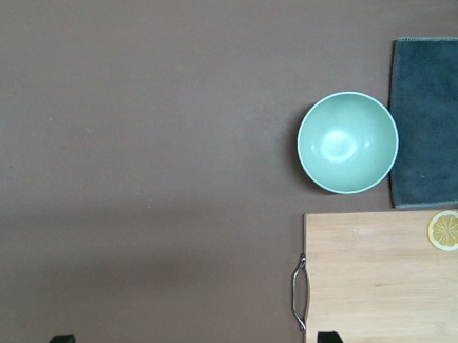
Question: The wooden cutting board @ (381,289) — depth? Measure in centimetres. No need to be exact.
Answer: 59 centimetres

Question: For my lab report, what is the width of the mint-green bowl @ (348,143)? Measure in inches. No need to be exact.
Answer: 5 inches

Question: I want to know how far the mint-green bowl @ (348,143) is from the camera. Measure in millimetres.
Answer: 574 millimetres

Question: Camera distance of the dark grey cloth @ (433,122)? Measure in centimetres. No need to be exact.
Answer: 58 centimetres

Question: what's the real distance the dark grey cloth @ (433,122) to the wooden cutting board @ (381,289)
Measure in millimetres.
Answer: 251 millimetres

